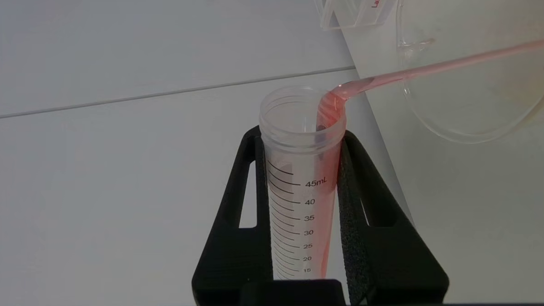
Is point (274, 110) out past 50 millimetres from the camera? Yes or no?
yes
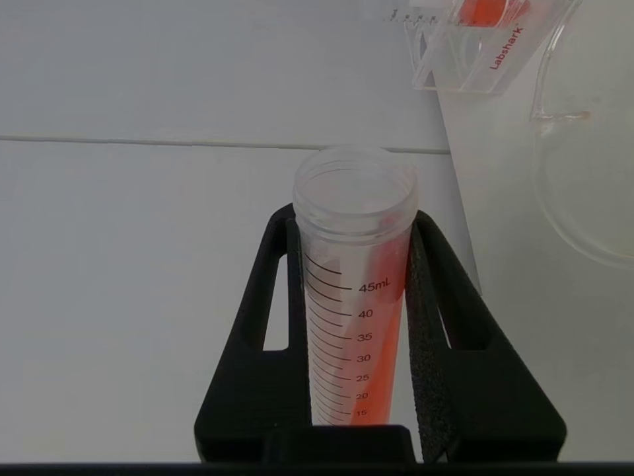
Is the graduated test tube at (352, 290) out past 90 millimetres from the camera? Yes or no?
yes
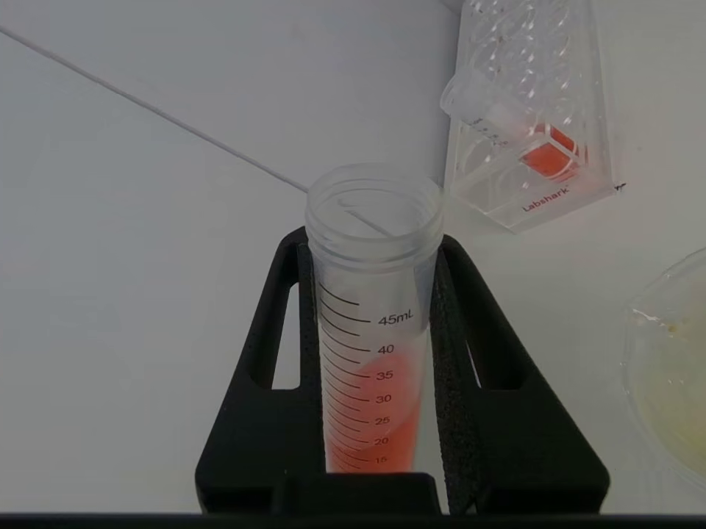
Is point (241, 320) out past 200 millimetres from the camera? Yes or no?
yes
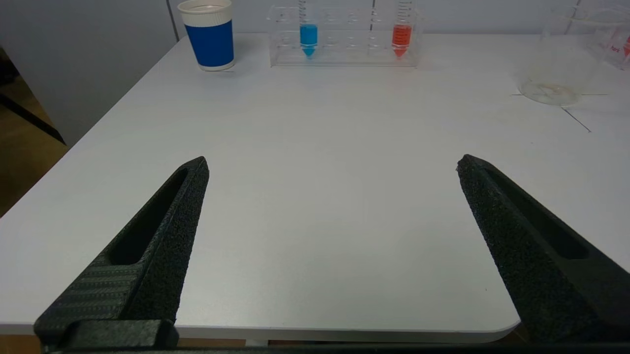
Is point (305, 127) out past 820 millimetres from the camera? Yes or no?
no
